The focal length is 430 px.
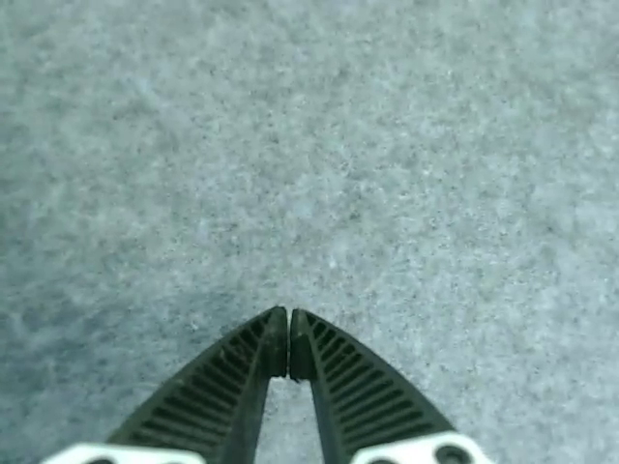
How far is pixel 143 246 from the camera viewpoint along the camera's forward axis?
15.8 centimetres

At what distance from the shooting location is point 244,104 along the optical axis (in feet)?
0.555

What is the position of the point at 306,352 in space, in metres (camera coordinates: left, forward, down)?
(0.004, 0.116, 0.032)

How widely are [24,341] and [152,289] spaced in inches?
1.74

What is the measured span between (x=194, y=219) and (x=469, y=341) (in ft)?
0.360

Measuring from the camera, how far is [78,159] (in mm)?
162

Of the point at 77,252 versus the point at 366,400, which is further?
the point at 77,252

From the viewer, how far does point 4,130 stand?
0.159 meters

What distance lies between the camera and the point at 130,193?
16.1cm

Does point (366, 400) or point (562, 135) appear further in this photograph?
point (562, 135)

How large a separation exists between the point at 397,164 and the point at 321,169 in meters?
0.030

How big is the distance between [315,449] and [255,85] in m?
0.139

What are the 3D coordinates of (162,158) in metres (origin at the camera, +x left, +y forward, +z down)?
(0.059, 0.163, -0.028)

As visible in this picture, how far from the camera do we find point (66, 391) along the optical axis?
0.481ft

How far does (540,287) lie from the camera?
0.166 m

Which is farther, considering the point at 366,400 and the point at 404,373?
the point at 404,373

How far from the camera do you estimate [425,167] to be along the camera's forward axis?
0.173 metres

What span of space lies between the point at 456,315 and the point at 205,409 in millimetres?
104

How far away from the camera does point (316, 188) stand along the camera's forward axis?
166mm

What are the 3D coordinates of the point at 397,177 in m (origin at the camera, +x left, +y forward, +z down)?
(-0.029, 0.170, -0.021)

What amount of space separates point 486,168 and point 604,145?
0.174 feet
